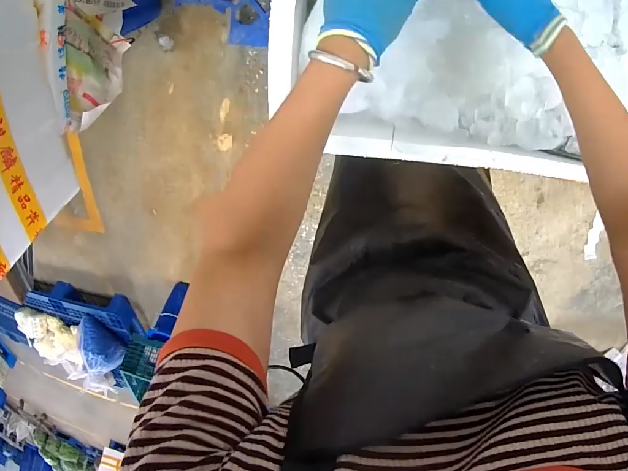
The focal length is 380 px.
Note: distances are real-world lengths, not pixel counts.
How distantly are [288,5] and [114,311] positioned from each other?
211.9 cm

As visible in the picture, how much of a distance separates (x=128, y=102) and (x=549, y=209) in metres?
1.821

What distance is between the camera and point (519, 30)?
0.265 metres

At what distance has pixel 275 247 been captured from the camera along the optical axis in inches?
13.21

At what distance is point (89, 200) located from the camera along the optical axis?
5.334ft

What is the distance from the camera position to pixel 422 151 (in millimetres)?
489

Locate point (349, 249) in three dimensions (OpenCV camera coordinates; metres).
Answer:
(0.054, 0.021, 0.576)

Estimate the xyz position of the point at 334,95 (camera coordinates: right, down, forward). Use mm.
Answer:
(15, -118, 305)

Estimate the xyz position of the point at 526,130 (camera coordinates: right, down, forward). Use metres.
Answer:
(0.291, -0.144, 0.449)

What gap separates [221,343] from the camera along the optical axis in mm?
244

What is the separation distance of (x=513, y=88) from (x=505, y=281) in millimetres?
272

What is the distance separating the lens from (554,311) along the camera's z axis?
192.3 cm

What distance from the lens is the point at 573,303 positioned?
1.835 metres

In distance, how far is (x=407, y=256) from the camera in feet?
1.744

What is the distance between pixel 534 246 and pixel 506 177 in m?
0.456

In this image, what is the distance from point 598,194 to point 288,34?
39.0 centimetres

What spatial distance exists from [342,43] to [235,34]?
2.795 feet

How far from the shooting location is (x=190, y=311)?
27.2cm
